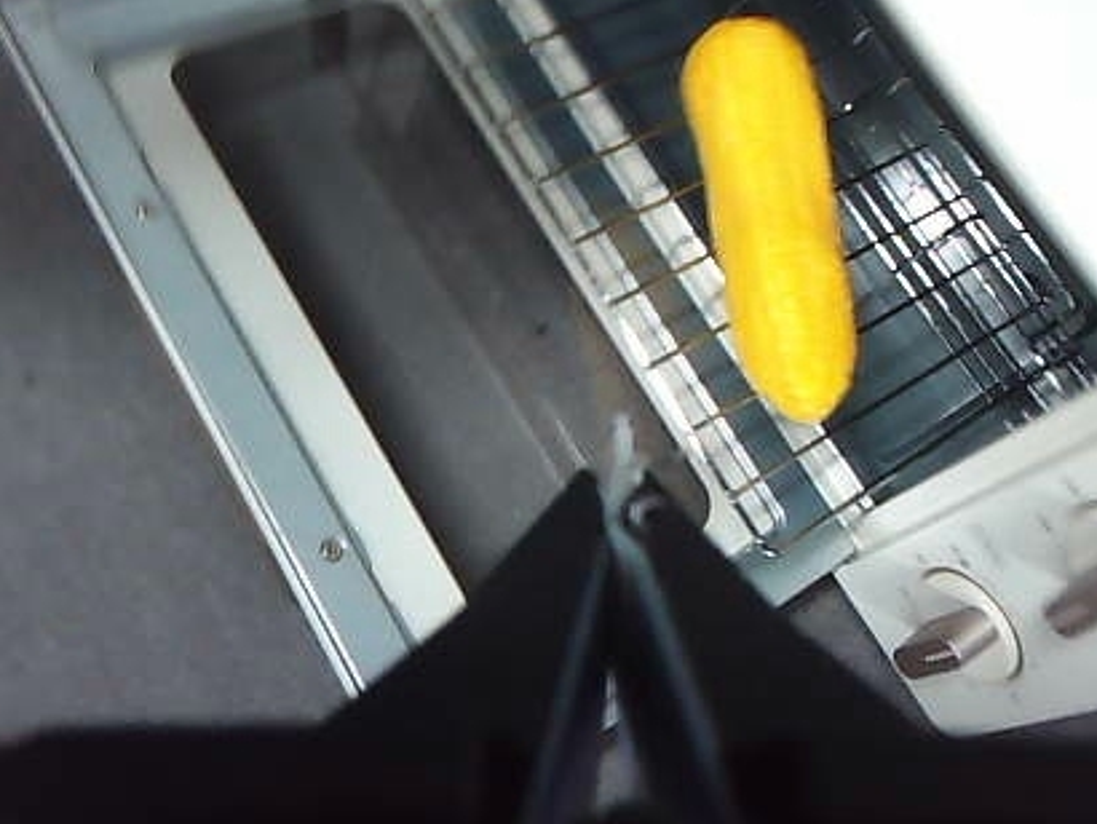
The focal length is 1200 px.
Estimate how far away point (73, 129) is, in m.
0.396
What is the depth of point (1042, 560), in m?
0.322
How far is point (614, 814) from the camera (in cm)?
10.2
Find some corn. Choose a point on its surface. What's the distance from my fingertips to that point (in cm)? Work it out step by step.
Where the fingertips would meet: pixel (616, 498), depth ≈ 13.4 cm
Corn: pixel (771, 215), depth ≈ 36.5 cm
Forward = object depth - fingertip depth = 36.5 - 13.4 = 23.1 cm
Right of the fingertips ≈ 4.7 cm
Down from the fingertips ≈ -4.1 cm
Total distance = sqrt(forward^2 + right^2 + down^2) = sqrt(23.1^2 + 4.7^2 + (-4.1)^2) = 23.9 cm
